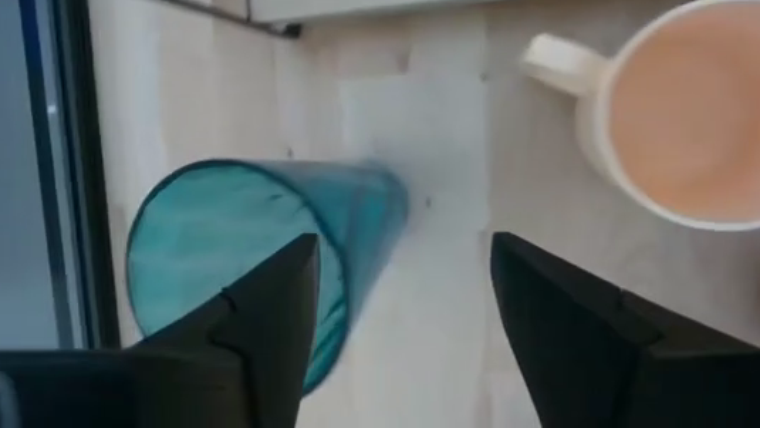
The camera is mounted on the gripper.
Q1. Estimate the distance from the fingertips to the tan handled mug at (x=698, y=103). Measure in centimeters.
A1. 19.2 cm

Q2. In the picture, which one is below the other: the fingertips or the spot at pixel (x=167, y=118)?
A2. the fingertips

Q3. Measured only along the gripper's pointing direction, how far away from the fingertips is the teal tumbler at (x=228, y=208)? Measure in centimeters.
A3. 5.5 cm

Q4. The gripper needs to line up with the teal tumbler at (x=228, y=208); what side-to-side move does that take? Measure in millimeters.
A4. 60 mm to the left

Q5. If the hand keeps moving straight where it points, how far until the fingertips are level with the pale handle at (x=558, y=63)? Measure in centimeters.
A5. 9.9 cm

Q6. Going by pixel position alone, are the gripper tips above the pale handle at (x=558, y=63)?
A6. no

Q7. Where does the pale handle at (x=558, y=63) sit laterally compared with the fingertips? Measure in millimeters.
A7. 70 mm to the right

